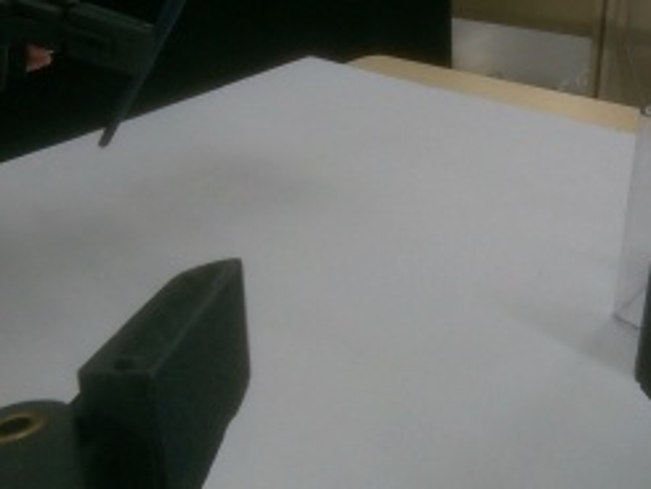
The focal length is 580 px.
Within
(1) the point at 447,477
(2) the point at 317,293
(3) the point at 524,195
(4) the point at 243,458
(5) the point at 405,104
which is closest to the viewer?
(1) the point at 447,477

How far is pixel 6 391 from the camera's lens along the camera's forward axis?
0.287 metres

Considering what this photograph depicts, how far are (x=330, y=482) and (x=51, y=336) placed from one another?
0.183 m

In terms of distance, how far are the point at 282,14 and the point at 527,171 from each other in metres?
1.175

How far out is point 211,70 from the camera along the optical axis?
1.348m

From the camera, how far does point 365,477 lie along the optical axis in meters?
0.212

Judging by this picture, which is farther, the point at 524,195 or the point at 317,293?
the point at 524,195

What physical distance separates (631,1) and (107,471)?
1730 millimetres

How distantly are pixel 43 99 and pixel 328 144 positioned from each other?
82.3cm

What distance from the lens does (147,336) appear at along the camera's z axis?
73 millimetres

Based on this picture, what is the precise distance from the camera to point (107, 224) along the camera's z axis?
414mm

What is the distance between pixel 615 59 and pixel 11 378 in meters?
1.686

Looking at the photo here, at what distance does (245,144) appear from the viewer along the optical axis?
1.608 ft

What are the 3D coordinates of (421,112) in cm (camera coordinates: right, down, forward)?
(8.3, -11.3, 49.1)

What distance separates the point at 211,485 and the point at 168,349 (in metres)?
0.172

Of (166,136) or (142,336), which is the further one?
(166,136)

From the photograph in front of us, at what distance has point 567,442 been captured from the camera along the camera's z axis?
20.6 cm

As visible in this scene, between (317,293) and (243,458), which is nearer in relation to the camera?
(243,458)

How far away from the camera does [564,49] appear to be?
197.5 centimetres

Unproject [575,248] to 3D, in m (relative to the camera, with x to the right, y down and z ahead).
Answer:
(0.136, 0.002, 0.302)

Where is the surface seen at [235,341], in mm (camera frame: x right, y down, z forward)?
(-14, 15, 92)

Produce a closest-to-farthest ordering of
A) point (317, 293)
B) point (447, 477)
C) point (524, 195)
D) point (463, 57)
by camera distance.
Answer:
point (447, 477) → point (317, 293) → point (524, 195) → point (463, 57)

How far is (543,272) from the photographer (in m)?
0.290
